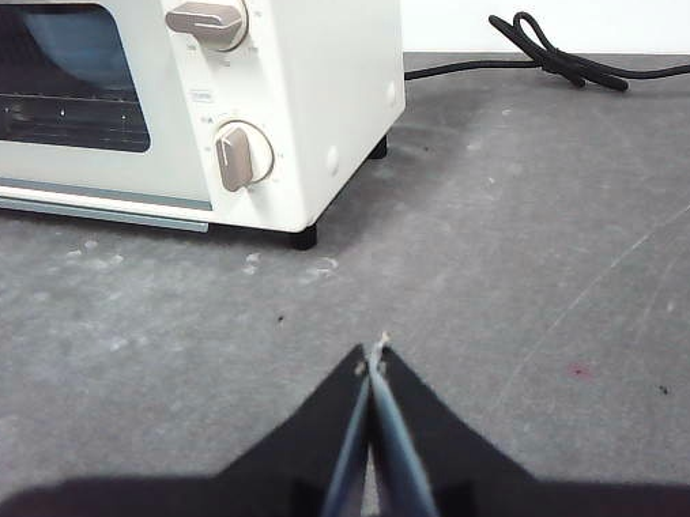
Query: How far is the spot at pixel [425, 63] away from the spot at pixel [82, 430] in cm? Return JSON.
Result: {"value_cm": 57.3}
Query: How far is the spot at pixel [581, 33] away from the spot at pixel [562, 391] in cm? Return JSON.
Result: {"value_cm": 54.7}
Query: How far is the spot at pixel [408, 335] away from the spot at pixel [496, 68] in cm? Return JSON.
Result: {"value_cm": 45.3}
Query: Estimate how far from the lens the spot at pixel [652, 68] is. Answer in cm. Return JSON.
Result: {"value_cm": 63.1}
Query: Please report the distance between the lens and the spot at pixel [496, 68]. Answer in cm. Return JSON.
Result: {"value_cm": 67.4}
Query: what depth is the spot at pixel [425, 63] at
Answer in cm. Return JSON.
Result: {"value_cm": 72.1}
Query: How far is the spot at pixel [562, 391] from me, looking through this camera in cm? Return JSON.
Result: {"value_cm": 28.0}
